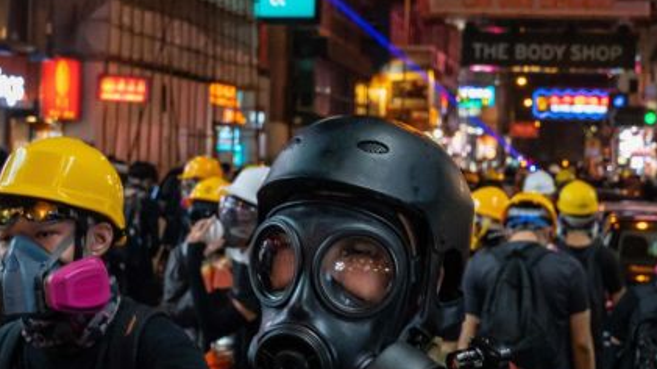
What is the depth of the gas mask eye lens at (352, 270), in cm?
221.5
